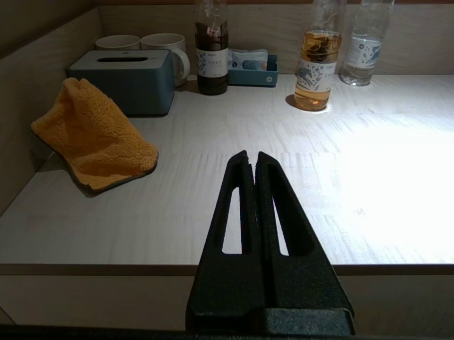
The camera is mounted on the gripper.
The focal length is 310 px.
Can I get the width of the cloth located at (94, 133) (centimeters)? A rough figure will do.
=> 15 centimeters.
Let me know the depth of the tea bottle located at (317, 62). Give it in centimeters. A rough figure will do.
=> 52 centimeters.
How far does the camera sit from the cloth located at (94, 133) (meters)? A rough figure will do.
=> 0.40 meters.
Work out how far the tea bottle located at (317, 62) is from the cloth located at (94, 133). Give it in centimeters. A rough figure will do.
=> 37 centimeters.
